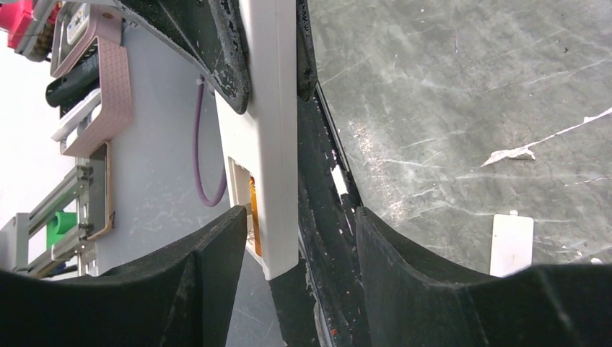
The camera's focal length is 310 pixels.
fingertips to the remote at pixel column 271, row 130: 4.8 centimeters
